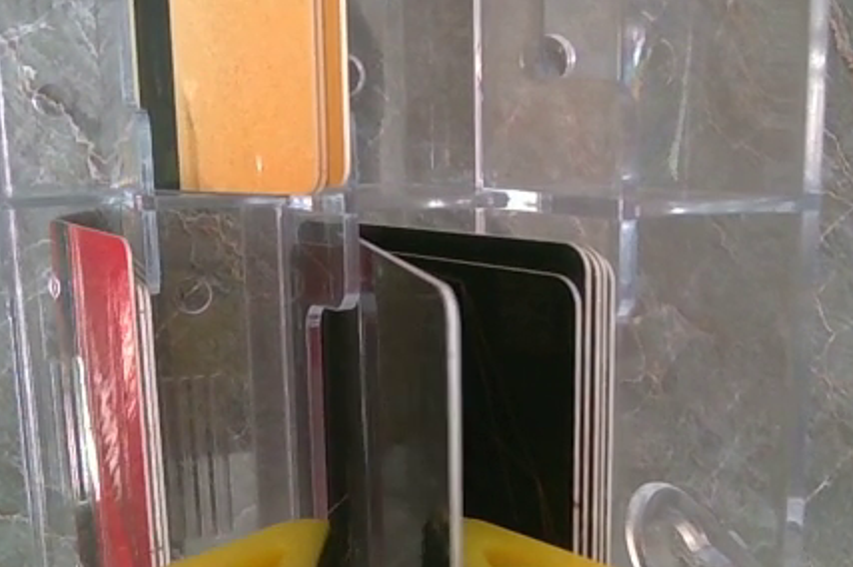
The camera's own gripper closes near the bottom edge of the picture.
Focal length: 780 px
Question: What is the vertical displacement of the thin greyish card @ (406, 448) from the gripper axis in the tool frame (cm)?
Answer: It's 1.7 centimeters up.

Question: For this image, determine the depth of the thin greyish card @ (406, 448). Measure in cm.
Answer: Looks like 8.5 centimeters.

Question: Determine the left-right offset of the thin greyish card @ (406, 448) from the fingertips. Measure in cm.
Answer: Something like 0.2 centimeters to the right.

